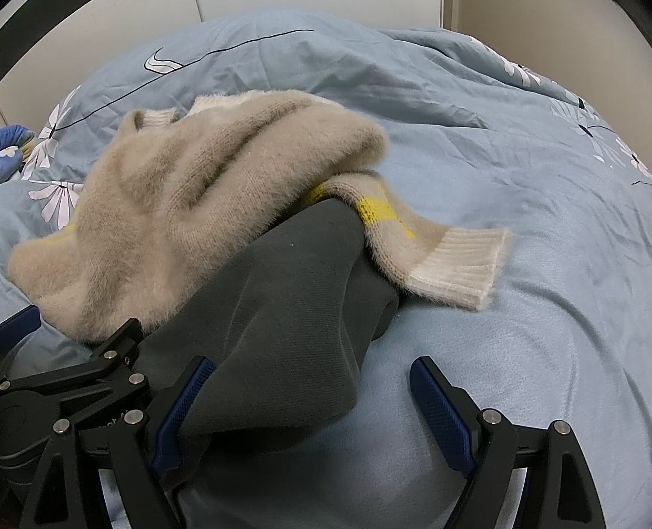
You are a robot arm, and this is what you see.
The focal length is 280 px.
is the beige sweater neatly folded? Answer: No, it's bunched up in a heap.
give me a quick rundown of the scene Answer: Two black grippers with blue pads reach in over a bed with a light blue floral cover. A fuzzy beige sweater with yellow accents lies bunched up with a dark grey garment, and the left gripper is at the grey fabric.
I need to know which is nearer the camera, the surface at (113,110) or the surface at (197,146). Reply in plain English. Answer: Of the two, the surface at (113,110) and the surface at (197,146), the one nearest the camera is the surface at (197,146).
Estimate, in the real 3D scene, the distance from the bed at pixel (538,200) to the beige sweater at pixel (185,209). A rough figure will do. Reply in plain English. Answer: As the crow flies, the bed at pixel (538,200) to the beige sweater at pixel (185,209) is 259 millimetres.
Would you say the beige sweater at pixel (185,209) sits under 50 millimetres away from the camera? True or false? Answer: false
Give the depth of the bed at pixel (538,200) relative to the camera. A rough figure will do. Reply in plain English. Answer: The depth at the bed at pixel (538,200) is 180 millimetres.
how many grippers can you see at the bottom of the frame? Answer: Two grippers
